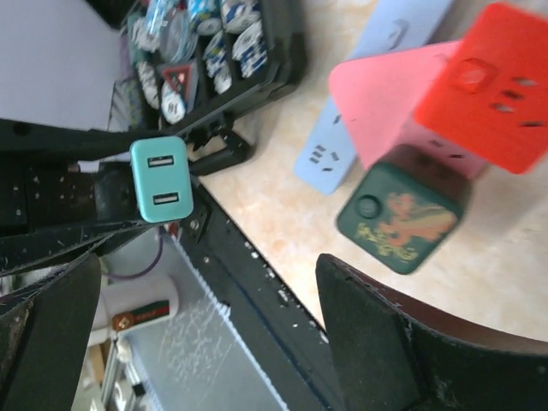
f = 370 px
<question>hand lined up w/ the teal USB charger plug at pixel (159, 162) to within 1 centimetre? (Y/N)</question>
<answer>N</answer>
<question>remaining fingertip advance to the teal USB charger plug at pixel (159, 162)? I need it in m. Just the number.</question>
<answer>0.050</answer>
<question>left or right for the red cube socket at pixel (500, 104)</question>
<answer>right</answer>
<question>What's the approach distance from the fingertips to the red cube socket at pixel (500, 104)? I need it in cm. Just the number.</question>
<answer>6.3</answer>
